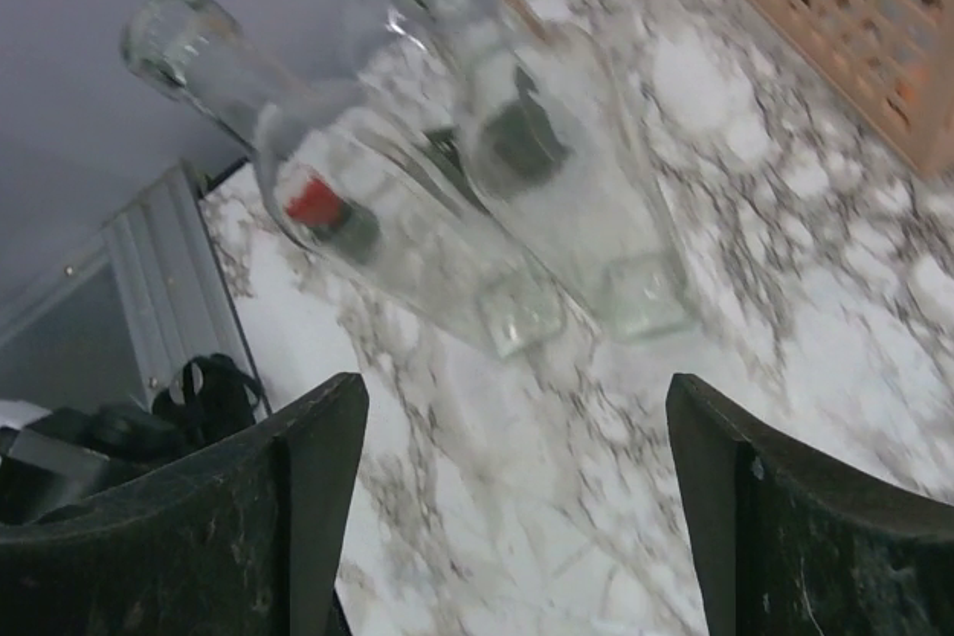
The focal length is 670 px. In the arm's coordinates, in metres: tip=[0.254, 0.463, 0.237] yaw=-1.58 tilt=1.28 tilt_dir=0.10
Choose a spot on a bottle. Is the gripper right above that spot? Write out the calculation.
Bottle: pixel (185, 40)
Where the gripper would land: (674, 494)
Offset right in the image ≈ -0.086 m
Offset up in the image ≈ 0.096 m
Image right, in the arm's axes = (cos(yaw), sin(yaw)) = (cos(-1.58), sin(-1.58)) = (-0.009, -1.000)
Image up, in the arm's axes = (-sin(yaw), cos(yaw)) = (1.000, -0.009)
Move = offset right × image right + offset up × image up = -0.086 × (-0.009, -1.000) + 0.096 × (1.000, -0.009) = (0.097, 0.085) m
Target = tip + move = (0.254, 0.463) + (0.097, 0.085) = (0.351, 0.548) m
Distance to move = √(0.097² + 0.085²) = 0.129 m
Lined up (within 0.02 m)? 0.129 ≥ 0.02, so no
